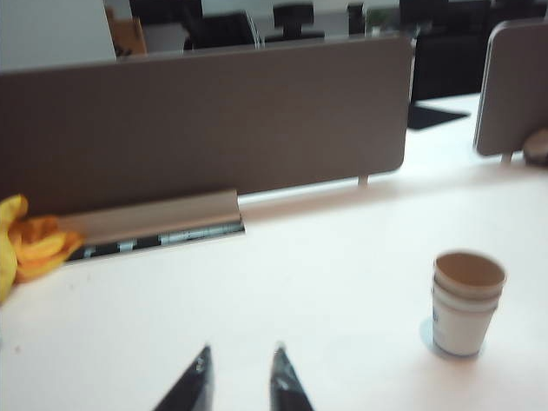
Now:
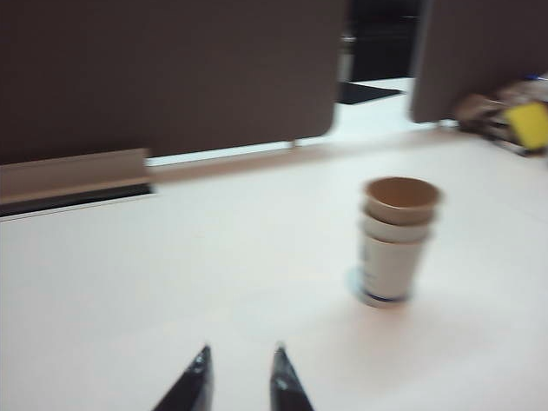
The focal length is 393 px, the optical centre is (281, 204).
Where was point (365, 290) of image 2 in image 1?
[437, 344]
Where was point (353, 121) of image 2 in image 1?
[422, 149]
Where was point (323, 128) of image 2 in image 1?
[393, 165]
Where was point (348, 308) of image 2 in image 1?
[422, 360]
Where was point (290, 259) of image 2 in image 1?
[368, 307]
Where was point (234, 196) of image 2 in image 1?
[314, 238]
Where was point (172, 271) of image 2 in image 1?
[269, 313]
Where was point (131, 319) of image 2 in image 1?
[242, 356]
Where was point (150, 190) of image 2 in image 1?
[241, 229]
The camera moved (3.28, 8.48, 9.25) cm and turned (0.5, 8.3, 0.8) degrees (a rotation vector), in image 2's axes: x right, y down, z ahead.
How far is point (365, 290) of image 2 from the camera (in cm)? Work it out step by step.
Match in image 1: (437, 344)
Lens distortion: small
Without the rotation = (437, 344) rotated by (-0.5, -8.3, -0.8) degrees = (376, 340)
Shift in y = 340 - 290 = 50 px
Pixels from centre = 340 - 204 = 136 px
Depth = (focal length * move down - pixels from centre * move ahead) / shift = (393 * 8.48 - 136 * 9.25) / 50 = (3332.64 - 1258) / 50 = 2074.64 / 50 = 41.5 cm
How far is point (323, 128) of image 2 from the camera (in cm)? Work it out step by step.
Match in image 1: (393, 165)
Lens distortion: small
Without the rotation = (393, 165) rotated by (-0.5, -8.3, -0.8) degrees = (333, 168)
Shift in y = 168 - 128 = 40 px
Pixels from centre = 168 - 204 = -36 px
Depth = (focal length * move down - pixels from centre * move ahead) / shift = (393 * 8.48 - (-36) * 9.25) / 40 = (3332.64 - (-333)) / 40 = 3665.64 / 40 = 91.6 cm
